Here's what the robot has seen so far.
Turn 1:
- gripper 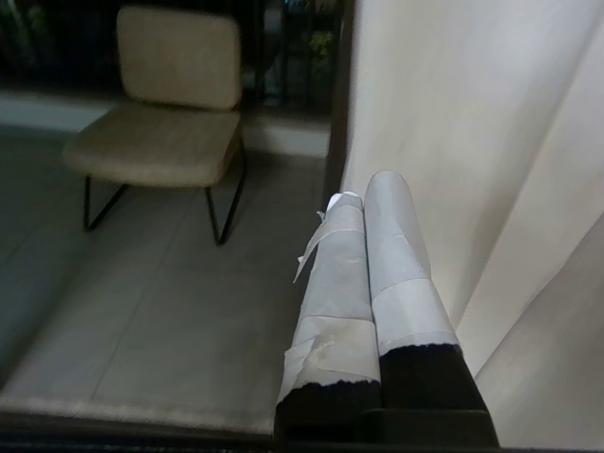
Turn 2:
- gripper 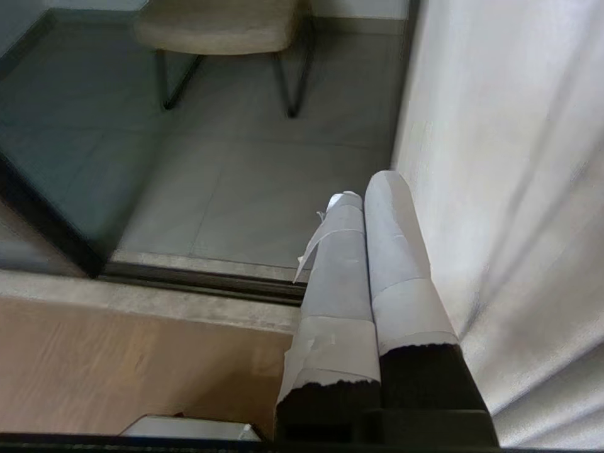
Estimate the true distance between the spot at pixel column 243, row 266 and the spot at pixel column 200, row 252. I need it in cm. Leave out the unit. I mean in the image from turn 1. 21
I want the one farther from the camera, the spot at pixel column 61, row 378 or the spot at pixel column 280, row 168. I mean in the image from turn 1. spot at pixel column 280, row 168
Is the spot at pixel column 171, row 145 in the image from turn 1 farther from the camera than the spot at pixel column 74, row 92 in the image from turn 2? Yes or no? No
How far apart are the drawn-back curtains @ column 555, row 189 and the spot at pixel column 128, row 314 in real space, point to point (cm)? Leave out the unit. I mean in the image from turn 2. 130
